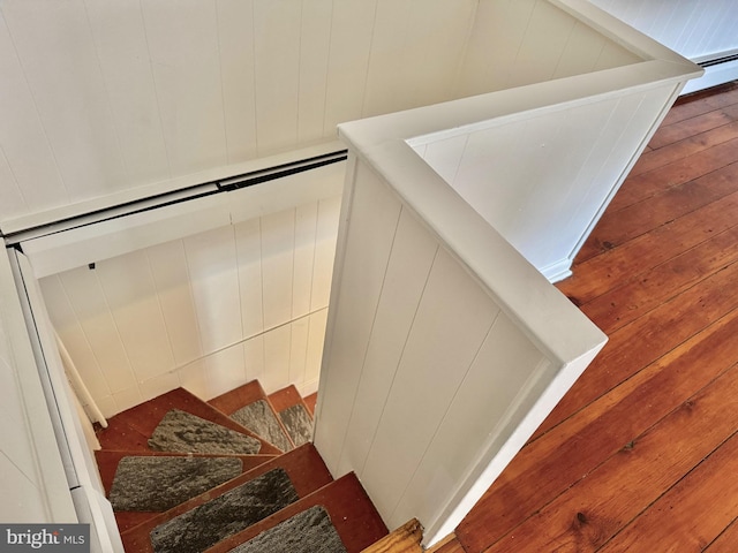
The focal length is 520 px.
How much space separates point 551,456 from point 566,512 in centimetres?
15

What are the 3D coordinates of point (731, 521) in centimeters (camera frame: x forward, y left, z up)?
(143, -99, -67)

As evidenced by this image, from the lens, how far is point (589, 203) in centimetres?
178

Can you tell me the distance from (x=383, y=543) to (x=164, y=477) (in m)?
0.95

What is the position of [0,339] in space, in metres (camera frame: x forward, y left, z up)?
(0.97, 0.69, -0.12)

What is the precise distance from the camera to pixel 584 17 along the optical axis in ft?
5.19

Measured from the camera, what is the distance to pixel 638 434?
5.16ft

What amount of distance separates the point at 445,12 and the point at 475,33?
0.62 feet

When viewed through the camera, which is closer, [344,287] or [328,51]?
[344,287]

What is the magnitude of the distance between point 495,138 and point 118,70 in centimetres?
94

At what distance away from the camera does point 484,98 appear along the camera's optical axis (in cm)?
124

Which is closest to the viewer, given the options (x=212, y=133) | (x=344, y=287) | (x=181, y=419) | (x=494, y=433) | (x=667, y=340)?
(x=494, y=433)

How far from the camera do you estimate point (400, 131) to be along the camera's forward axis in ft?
3.53

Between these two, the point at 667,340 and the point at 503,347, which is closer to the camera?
the point at 503,347

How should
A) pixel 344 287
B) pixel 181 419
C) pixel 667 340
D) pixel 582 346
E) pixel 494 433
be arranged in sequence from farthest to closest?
pixel 181 419
pixel 667 340
pixel 344 287
pixel 494 433
pixel 582 346

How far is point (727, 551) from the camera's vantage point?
4.50ft

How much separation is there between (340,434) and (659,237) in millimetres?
1561

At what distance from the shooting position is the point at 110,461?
1.88 meters

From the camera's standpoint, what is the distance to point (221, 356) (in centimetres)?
230

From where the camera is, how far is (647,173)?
248 cm

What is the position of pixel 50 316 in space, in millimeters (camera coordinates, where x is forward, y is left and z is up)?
(1643, 1005, -125)

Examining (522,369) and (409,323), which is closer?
(522,369)

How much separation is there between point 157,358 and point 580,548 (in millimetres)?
1619
